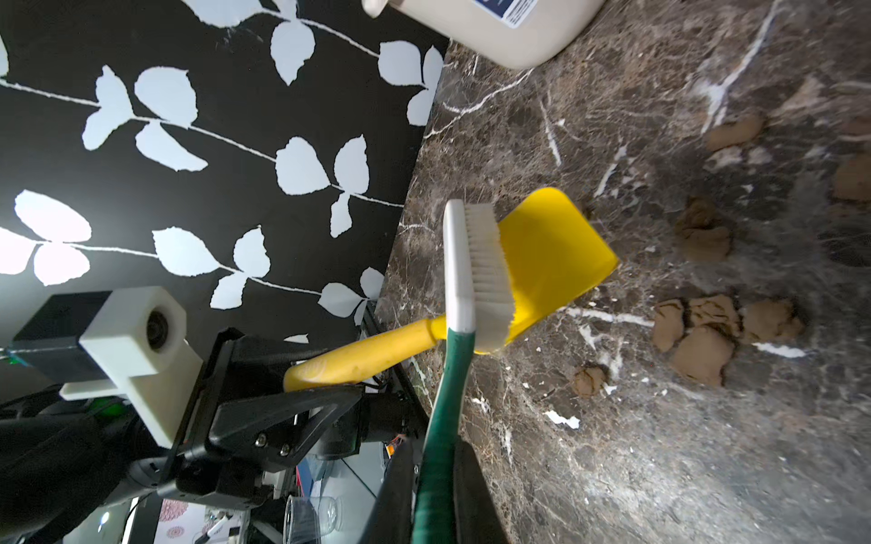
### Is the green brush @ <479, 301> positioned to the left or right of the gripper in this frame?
I'd say right.

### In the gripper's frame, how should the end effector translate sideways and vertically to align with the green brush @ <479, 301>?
Move 1.9cm to the right and 2.5cm up.

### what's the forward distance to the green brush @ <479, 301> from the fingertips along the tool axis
Approximately 4.5cm.

